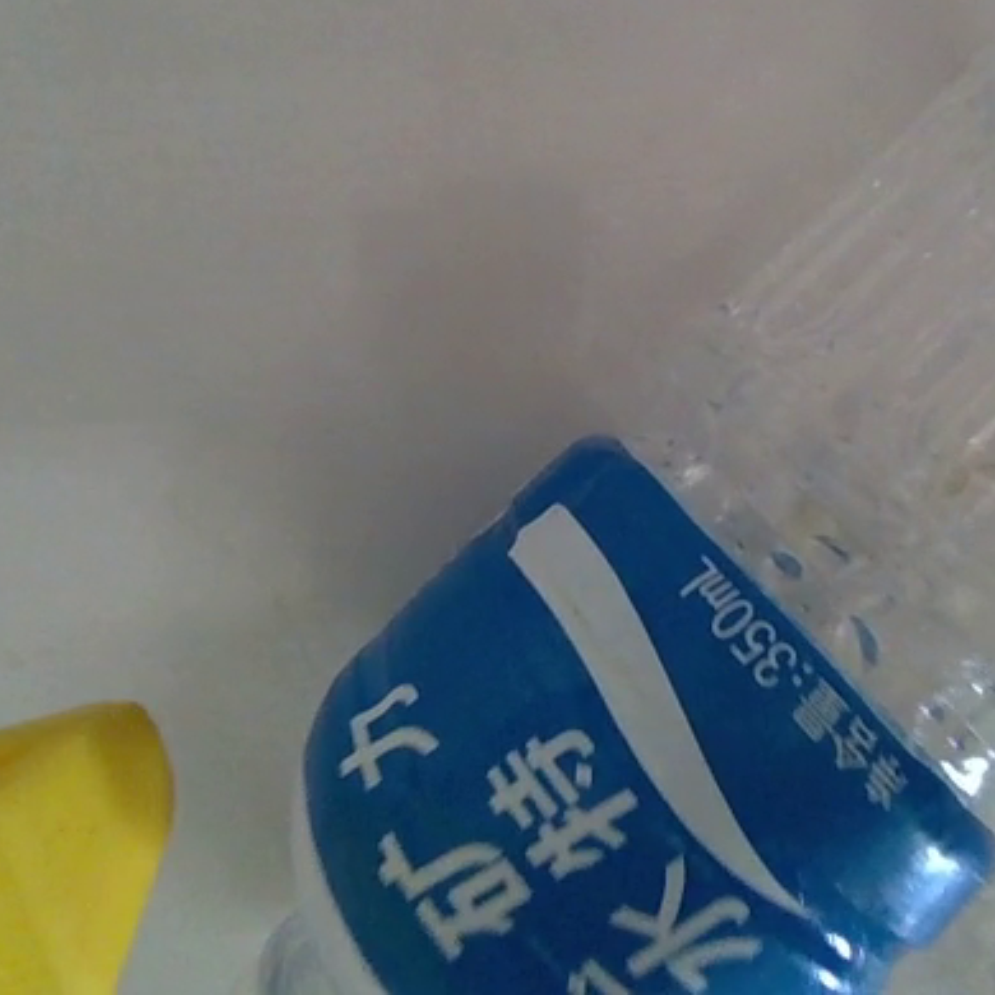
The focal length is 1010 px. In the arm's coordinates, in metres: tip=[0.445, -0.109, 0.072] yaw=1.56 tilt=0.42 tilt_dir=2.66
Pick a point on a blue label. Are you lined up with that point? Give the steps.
Blue label: at (593, 776)
Spot straight below the gripper: (666, 754)
Offset right in the picture ≈ -0.008 m
Offset up in the picture ≈ 0.002 m
Picture right, in the arm's axes = (cos(yaw), sin(yaw)) = (cos(1.56), sin(1.56)) = (0.011, 1.000)
Picture up, in the arm's axes = (-sin(yaw), cos(yaw)) = (-1.000, 0.011)
Move = offset right × picture right + offset up × picture up = -0.008 × (0.011, 1.000) + 0.002 × (-1.000, 0.011) = (-0.002, -0.008) m
Goal = tip + move = (0.445, -0.109) + (-0.002, -0.008) = (0.443, -0.117) m
Length of the move = √((-0.002)² + (-0.008)²) = 0.008 m
Lined up (within 0.02 m)? 0.008 < 0.02, so yes
